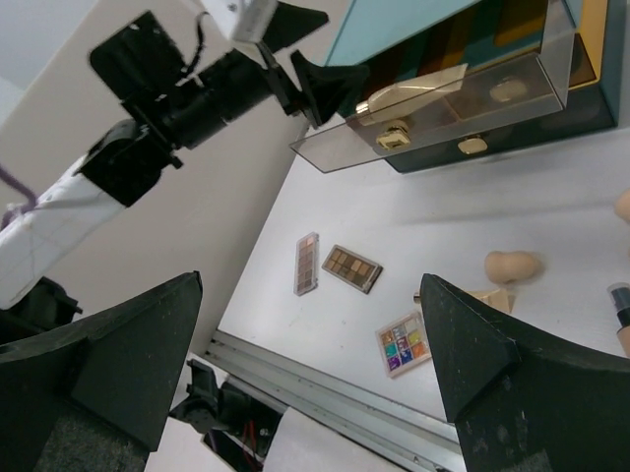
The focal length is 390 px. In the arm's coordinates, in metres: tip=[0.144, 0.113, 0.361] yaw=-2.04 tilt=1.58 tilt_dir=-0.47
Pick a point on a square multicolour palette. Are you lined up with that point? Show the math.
Square multicolour palette: at (404, 344)
Going straight down, the gripper lands at: (593, 443)
Gap right in the picture ~ -0.174 m
Gap up in the picture ~ 0.145 m
Picture right, in the arm's axes = (cos(yaw), sin(yaw)) = (cos(-2.04), sin(-2.04)) = (-0.452, -0.892)
Picture up, in the arm's axes = (-sin(yaw), cos(yaw)) = (0.892, -0.452)
Move = gap right * picture right + gap up * picture up = -0.174 * (-0.452, -0.892) + 0.145 * (0.892, -0.452) = (0.208, 0.090) m
Goal = tip + move = (0.144, 0.113) + (0.208, 0.090) = (0.352, 0.203) m
Distance to move = sqrt(0.208**2 + 0.090**2) = 0.227 m
Lined up (within 0.02 m)? 0.227 >= 0.02, so no
